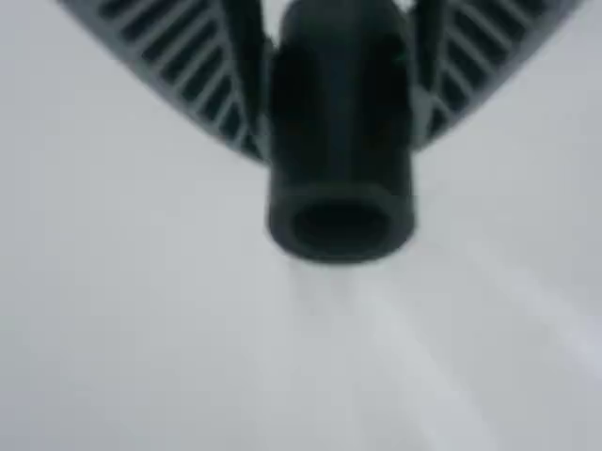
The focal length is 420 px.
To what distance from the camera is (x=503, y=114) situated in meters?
0.14

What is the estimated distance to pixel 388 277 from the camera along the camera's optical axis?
17.3 centimetres

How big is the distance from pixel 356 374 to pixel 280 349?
0.127 feet

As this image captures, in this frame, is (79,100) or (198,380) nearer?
(79,100)

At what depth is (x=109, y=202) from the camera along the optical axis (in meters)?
0.17

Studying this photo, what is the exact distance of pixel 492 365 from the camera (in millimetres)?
192

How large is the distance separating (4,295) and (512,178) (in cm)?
22.4

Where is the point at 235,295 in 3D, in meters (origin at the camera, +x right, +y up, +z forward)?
(-0.033, -0.030, 0.185)

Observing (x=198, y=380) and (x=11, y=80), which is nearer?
(x=11, y=80)

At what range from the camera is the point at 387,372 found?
201 mm

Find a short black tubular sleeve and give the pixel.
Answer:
(340, 220)

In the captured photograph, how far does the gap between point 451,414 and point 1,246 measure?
0.22 meters

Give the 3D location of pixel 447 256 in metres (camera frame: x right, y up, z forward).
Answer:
(0.053, -0.012, 0.165)

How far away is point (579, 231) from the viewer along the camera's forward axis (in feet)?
0.50

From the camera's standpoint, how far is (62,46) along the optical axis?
0.448ft

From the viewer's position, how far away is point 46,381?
225mm

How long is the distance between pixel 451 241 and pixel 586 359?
88 mm
